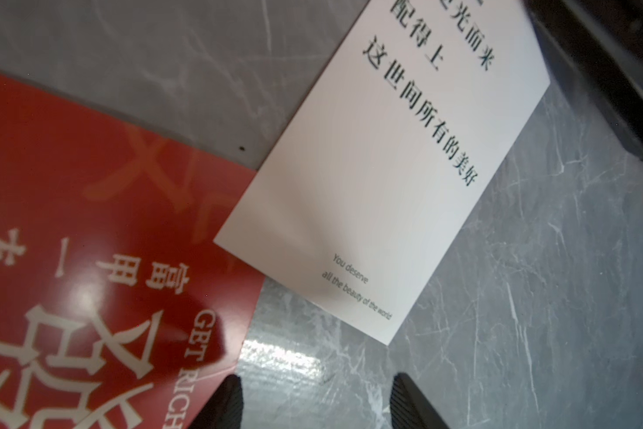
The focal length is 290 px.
If the arm was aimed at the red card located at <82, 303> but stopped at the white card located at <349, 214>, on which side of its target did it miss, left or right? -> Right.
Someone who gets it right says the red card located at <82, 303> is on which side of the gripper in the camera view, right or left? -> Left.
